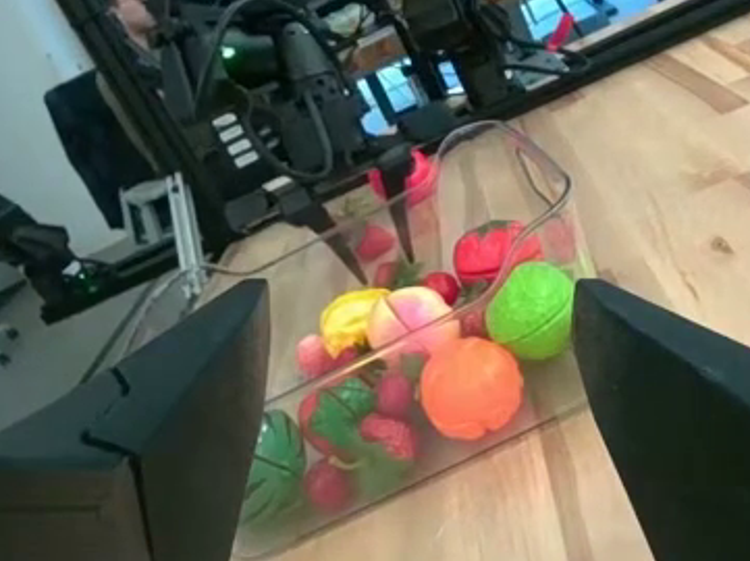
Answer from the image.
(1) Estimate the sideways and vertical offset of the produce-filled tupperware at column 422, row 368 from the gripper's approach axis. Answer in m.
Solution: right by 0.011, down by 0.126
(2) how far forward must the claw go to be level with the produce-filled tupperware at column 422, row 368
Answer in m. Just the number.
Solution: 0.163
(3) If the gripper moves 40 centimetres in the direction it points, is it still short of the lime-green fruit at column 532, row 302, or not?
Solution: No
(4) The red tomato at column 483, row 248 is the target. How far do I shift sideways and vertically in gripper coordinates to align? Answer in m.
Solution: right by 0.050, down by 0.106
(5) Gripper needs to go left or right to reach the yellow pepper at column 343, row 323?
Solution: left
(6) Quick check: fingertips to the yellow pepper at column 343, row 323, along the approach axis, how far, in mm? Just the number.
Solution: 225
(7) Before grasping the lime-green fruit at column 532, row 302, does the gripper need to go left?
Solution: No
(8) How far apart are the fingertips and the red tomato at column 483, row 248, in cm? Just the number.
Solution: 27.4
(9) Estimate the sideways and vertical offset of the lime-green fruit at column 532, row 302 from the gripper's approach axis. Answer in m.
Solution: right by 0.061, down by 0.098
